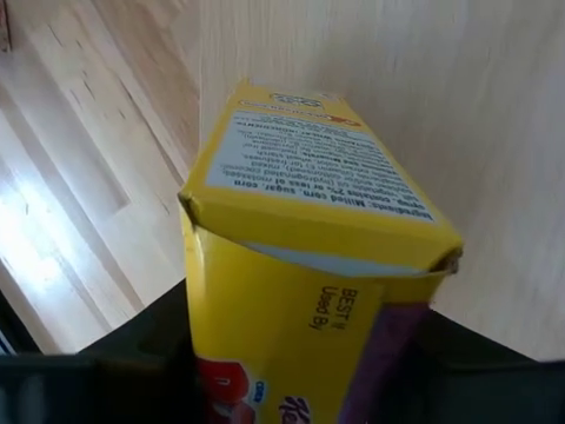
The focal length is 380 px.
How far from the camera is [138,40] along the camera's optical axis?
0.24 meters

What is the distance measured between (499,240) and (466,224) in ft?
0.05

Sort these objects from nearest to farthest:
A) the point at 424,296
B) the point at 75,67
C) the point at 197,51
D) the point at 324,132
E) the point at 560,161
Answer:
the point at 424,296 → the point at 324,132 → the point at 560,161 → the point at 197,51 → the point at 75,67

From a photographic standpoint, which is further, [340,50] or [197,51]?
[197,51]

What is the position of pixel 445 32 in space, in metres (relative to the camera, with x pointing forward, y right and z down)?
(0.157, 0.064, -0.071)

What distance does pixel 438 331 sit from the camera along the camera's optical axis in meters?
0.07

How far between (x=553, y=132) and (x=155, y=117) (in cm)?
21.2

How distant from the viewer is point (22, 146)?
28.2cm

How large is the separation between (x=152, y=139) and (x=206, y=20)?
0.10 meters

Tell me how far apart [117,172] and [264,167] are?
23.2cm

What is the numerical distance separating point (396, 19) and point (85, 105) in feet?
0.69

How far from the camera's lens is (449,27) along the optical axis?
15.6 cm

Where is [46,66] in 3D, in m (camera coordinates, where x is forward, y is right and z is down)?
(0.257, -0.169, -0.104)

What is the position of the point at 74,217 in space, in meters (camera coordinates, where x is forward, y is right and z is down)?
(0.287, -0.164, 0.004)

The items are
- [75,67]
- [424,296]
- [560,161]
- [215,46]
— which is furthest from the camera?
[75,67]

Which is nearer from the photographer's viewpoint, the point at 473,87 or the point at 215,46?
the point at 473,87

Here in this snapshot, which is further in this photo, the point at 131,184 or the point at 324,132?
the point at 131,184

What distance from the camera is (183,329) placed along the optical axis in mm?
66

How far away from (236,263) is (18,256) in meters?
0.35

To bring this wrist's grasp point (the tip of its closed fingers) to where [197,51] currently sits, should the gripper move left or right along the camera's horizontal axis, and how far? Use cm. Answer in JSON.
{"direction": "left", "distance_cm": 5.2}

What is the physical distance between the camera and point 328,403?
0.06 metres

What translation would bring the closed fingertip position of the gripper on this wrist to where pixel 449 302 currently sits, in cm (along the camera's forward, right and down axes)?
(7.6, 7.8, 2.2)

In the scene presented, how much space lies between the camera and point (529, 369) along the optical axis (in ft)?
0.15

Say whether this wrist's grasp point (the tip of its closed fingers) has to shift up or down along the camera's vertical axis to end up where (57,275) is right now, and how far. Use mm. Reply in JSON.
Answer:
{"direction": "down", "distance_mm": 34}

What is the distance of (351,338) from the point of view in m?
0.06

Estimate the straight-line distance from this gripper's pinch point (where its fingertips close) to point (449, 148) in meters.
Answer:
0.10

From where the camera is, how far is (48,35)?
9.85 inches
